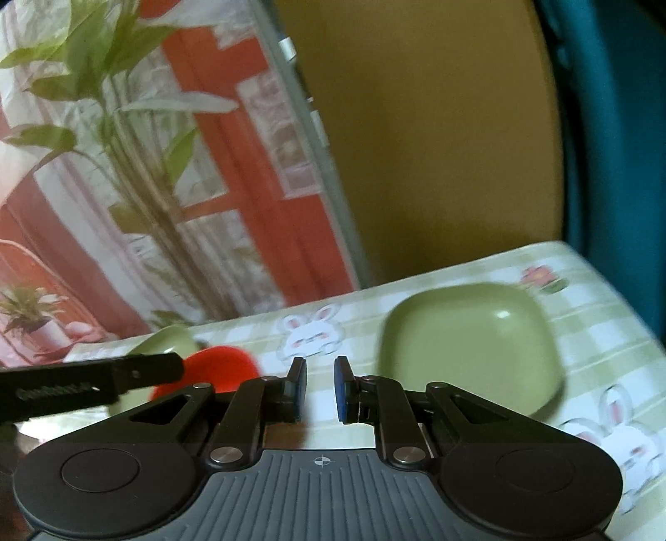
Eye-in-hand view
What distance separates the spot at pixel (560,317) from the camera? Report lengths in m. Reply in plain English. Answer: 0.226m.
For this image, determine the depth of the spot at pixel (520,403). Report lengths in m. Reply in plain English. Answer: Depth: 0.183m.
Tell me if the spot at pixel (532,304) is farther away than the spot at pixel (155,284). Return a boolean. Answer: false
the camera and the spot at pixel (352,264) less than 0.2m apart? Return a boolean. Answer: false
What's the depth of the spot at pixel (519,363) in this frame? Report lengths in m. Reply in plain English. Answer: About 0.209m from the camera.
